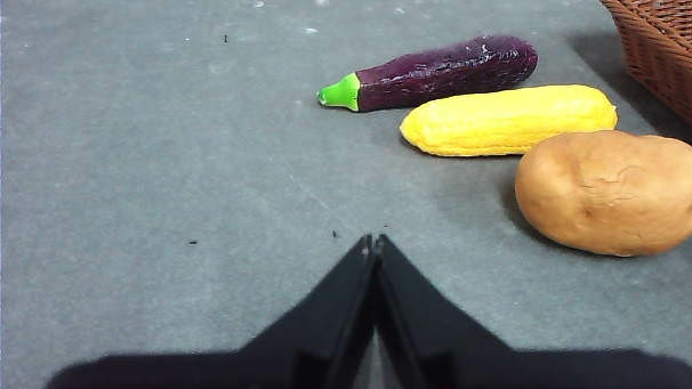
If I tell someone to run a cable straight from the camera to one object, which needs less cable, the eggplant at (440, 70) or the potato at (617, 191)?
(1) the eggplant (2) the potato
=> 2
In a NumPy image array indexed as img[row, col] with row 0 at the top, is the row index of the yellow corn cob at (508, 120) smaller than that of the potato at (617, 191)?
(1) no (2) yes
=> 2
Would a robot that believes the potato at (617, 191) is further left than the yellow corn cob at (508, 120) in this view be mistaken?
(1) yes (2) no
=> 1
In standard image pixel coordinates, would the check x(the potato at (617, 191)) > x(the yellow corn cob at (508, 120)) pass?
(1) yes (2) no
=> 1
